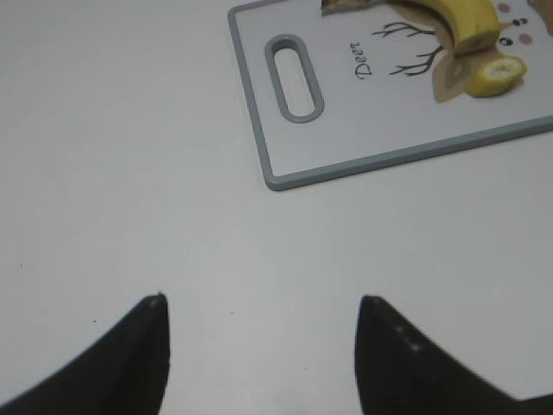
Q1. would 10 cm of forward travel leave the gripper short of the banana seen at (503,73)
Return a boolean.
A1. true

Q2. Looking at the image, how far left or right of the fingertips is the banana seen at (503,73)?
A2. Looks like 20.1 cm right.

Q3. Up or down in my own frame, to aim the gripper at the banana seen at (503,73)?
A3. It's up.

